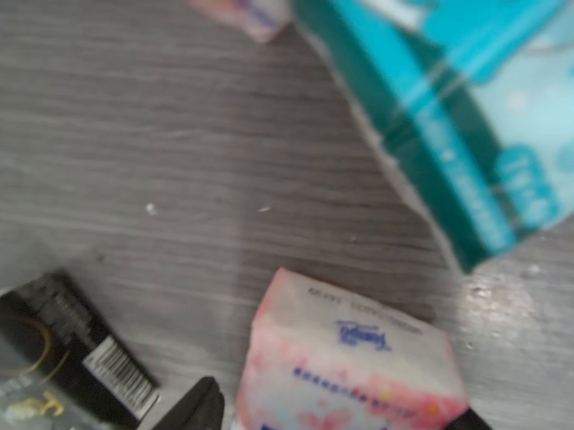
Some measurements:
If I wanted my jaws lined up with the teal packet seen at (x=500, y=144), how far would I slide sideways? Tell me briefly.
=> For the teal packet seen at (x=500, y=144): 0.03 m right.
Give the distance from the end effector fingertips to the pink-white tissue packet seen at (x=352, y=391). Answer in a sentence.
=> The fingertips are 0.04 m from the pink-white tissue packet seen at (x=352, y=391).
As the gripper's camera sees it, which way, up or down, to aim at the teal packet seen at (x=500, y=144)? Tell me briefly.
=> Up from the camera's view.
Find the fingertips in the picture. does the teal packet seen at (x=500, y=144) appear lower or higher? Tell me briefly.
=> The teal packet seen at (x=500, y=144) is higher in the picture.
